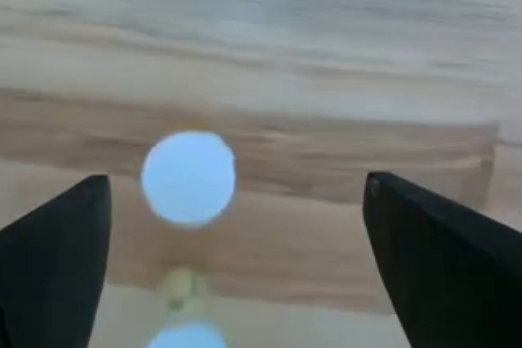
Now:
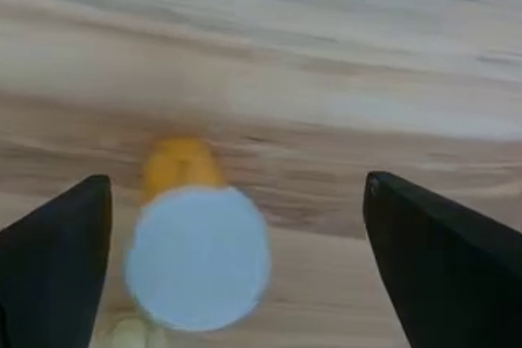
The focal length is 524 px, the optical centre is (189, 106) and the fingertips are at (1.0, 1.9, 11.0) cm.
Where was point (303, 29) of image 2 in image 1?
[302, 46]
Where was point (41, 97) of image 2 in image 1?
[116, 101]
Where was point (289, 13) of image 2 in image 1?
[291, 35]
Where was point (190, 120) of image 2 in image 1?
[223, 115]
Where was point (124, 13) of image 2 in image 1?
[174, 39]
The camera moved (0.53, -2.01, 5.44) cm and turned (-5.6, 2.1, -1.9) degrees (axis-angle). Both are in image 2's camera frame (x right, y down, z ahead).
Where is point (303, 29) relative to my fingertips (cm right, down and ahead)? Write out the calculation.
Same point in image 1: (302, 46)
Lens distortion: small
Corrected for the turn = (302, 46) rotated by (5.6, -2.1, 1.9) degrees = (286, -2)
Parallax in y = -2 - 29 = -31 px
Pixels from centre = -2 - 106 = -108 px
Depth = (focal length * move down - pixels from centre * move ahead) / parallax = (524 * (-2.01) - (-108) * 5.44) / (-31) = (-1053.24 - (-587.52)) / (-31) = -465.72 / (-31) = 15.0 cm
Right of the camera = (x - centre x) * depth / focal length = (303 - 189) * 15.0 / 524 = 3.3 cm
Down from the camera = (y - centre y) * depth / focal length = (29 - 106) * 15.0 / 524 = -2.2 cm
Offset = (right, down, depth) - fingertips = (3.3, -2.2, 15.0) - (1.0, 1.9, 11.0) = (2.3, -4.1, 4.0) cm
Between the fingers? no
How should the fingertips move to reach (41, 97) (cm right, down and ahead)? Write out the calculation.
Same point in image 1: (116, 101)
Lens distortion: small
Corrected for the turn = (116, 101) rotated by (5.6, -2.1, 1.9) degrees = (97, 47)
Parallax in x = 97 - 41 = 56 px
Pixels from centre = 97 - 189 = -92 px
Depth = (focal length * move right - pixels from centre * move ahead) / parallax = (524 * 0.53 - (-92) * 5.44) / 56 = (277.72 - (-500.48)) / 56 = 778.2 / 56 = 13.9 cm
Right of the camera = (x - centre x) * depth / focal length = (41 - 189) * 13.9 / 524 = -3.9 cm
Down from the camera = (y - centre y) * depth / focal length = (97 - 106) * 13.9 / 524 = -0.2 cm
Offset = (right, down, depth) - fingertips = (-3.9, -0.2, 13.9) - (1.0, 1.9, 11.0) = (-4.9, -2.1, 2.9) cm
Between the fingers? no
